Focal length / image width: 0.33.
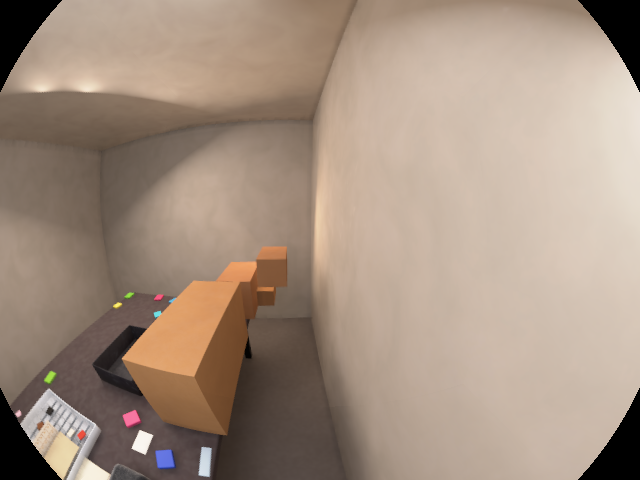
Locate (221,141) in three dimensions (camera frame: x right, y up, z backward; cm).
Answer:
(-127.2, 127.2, -233.7)

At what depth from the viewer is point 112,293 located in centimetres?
239.5

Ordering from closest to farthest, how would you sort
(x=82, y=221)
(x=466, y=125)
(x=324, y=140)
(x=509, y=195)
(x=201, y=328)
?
(x=509, y=195) → (x=466, y=125) → (x=201, y=328) → (x=324, y=140) → (x=82, y=221)

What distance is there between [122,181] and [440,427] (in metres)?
3.998

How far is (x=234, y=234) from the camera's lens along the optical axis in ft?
8.583

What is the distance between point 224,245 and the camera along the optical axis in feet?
8.614

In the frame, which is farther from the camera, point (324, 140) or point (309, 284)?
point (309, 284)

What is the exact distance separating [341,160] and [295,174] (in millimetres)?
1616

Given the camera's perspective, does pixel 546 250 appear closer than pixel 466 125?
Yes

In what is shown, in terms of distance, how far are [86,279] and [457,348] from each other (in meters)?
4.150

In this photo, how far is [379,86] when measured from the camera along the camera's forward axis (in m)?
0.527

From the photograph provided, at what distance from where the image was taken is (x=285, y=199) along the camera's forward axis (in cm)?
261.8

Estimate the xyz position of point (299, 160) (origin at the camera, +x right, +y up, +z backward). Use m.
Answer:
(-0.258, 1.001, -2.538)

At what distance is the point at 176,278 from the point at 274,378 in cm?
202.9

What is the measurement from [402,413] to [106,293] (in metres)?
4.319

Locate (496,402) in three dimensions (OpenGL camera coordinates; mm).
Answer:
(247, -228, -159)

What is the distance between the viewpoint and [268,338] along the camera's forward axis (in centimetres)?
245.7

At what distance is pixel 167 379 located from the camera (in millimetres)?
517

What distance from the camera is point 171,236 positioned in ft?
8.148

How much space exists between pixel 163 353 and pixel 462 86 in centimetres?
115.5

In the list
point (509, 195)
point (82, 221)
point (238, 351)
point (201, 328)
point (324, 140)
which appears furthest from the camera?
point (82, 221)

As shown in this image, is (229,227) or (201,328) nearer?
(201,328)

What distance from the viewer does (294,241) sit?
2.746 m
